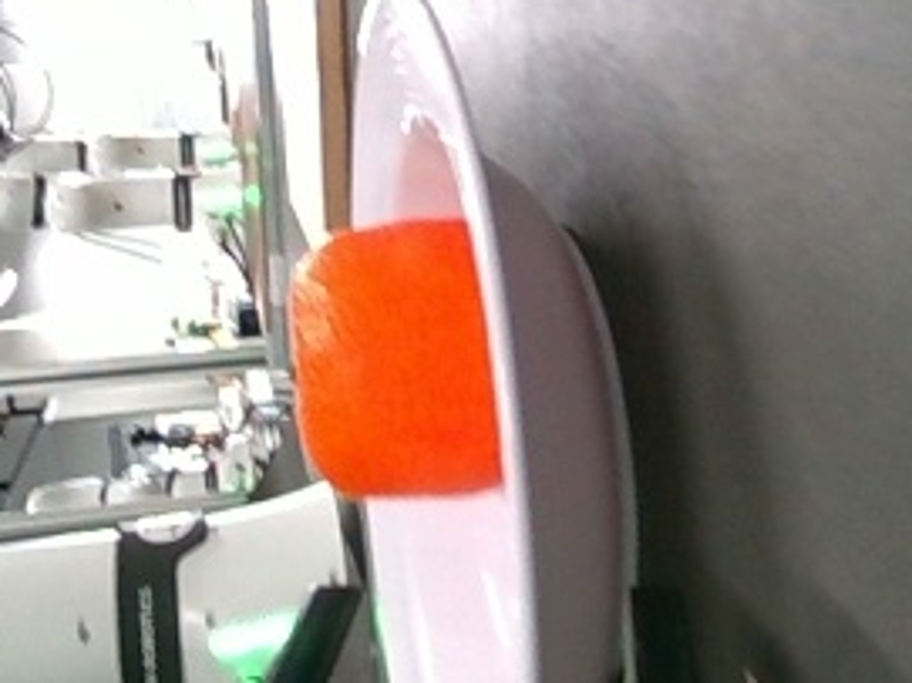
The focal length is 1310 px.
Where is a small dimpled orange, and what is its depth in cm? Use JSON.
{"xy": [395, 395], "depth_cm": 25.8}
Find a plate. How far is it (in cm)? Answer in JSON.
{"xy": [479, 657], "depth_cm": 32.1}
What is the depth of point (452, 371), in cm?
25.7
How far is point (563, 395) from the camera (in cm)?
21.6
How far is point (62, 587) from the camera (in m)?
0.786
